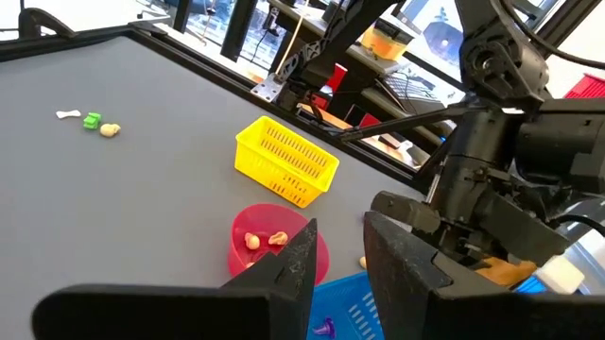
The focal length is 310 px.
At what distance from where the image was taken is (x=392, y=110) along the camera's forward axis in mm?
971

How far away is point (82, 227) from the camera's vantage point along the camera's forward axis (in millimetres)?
297

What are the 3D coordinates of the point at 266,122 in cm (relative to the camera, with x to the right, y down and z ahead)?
(-6.7, -8.7, 52.6)

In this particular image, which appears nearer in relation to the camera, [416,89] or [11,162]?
[11,162]

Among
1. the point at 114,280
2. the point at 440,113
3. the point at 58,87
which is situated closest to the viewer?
the point at 114,280

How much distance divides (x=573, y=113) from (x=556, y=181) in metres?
0.054

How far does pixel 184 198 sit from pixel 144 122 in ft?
0.525

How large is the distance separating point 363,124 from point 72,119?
843 millimetres

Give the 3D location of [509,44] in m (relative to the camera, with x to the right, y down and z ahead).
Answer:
(0.188, -0.118, 0.279)

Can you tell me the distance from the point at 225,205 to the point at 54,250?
0.183m

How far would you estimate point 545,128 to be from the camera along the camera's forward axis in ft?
0.793

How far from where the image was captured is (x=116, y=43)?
0.596m

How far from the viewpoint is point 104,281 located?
10.57 inches

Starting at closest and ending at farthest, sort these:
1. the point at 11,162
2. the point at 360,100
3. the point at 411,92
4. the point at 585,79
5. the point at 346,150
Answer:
the point at 11,162 < the point at 346,150 < the point at 360,100 < the point at 411,92 < the point at 585,79

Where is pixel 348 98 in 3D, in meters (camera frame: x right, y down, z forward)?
(0.146, -0.252, 1.036)

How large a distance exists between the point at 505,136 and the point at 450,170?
0.054 m

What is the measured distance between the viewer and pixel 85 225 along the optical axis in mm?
299

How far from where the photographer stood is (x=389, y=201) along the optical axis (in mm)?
261

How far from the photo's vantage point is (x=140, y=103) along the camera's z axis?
486 millimetres

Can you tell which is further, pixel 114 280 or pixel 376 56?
pixel 376 56

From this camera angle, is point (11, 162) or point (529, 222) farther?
point (11, 162)

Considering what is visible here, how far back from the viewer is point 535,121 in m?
0.252

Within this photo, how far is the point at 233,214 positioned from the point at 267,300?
0.378 m
